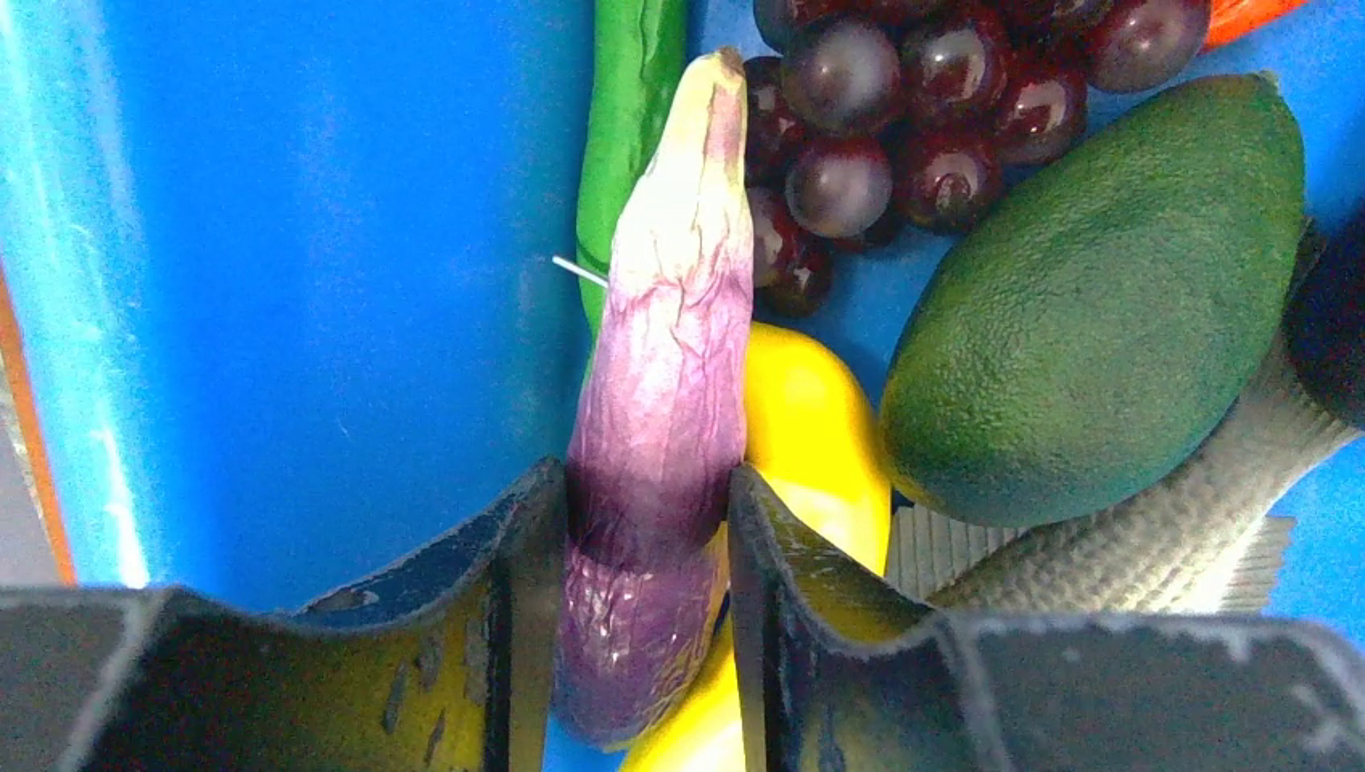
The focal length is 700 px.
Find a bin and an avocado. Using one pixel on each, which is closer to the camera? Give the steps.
Bin: pixel (292, 164), depth ~ 9.2 cm
Avocado: pixel (1082, 344), depth ~ 11.7 cm
Compare the depths: 9.2 < 11.7
Answer: bin
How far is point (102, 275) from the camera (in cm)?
7.5
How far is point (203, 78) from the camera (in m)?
0.08
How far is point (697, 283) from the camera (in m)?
0.12
